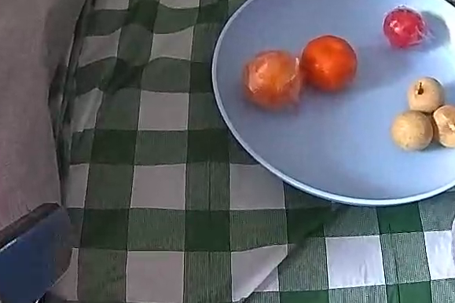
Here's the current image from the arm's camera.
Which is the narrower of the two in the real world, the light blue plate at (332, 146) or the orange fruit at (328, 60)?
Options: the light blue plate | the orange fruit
the orange fruit
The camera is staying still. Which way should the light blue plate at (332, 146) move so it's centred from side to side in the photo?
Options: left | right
left
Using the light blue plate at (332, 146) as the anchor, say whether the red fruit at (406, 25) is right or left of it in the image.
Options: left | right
right
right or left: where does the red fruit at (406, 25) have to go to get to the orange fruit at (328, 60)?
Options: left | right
left
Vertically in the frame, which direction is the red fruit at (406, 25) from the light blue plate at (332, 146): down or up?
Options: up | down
up
